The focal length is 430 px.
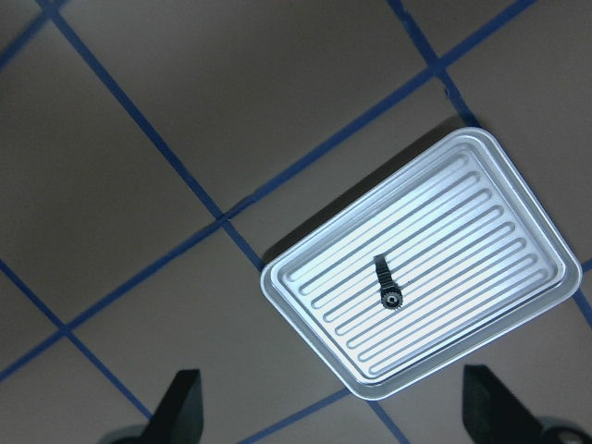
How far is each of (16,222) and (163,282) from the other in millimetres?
167

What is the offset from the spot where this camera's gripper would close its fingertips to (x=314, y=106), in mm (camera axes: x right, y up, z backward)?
(0, 160, -221)

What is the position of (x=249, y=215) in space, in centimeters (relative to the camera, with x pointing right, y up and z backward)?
(-5.1, 0.4, -41.9)

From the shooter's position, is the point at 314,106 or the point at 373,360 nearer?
the point at 314,106

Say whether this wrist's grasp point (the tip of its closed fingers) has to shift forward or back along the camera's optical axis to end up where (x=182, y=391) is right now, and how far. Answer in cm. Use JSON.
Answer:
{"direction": "back", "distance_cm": 3.1}

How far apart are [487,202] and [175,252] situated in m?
0.307

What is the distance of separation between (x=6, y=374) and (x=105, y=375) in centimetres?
13.1

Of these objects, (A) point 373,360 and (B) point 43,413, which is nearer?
(A) point 373,360

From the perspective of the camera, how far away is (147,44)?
1.241ft

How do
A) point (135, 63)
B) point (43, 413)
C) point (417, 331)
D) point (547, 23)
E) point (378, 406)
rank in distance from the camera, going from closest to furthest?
point (547, 23) < point (135, 63) < point (417, 331) < point (378, 406) < point (43, 413)

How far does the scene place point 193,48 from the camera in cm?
37.5

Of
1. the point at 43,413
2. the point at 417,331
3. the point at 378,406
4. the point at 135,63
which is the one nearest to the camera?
the point at 135,63

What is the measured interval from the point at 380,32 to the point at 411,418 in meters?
0.399

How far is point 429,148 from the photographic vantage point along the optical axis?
373 mm

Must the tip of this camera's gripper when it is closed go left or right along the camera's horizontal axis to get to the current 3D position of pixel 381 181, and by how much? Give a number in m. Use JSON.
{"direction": "right", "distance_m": 0.063}

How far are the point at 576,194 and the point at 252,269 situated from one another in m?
0.310

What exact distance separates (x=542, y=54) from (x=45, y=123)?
1.477ft

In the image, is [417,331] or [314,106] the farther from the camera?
[417,331]

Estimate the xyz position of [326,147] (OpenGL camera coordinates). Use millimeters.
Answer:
(22, 65, -390)

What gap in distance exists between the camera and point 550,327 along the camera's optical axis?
16.56 inches

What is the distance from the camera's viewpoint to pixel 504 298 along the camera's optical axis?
41.7cm

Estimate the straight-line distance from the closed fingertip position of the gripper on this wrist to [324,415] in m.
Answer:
0.365

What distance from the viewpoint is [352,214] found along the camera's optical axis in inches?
15.96

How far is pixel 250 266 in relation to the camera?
43.7cm

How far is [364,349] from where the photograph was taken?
45.2 centimetres

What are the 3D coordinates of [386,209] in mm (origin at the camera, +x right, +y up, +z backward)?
(79, 9, -401)

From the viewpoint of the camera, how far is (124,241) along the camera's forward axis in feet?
1.455
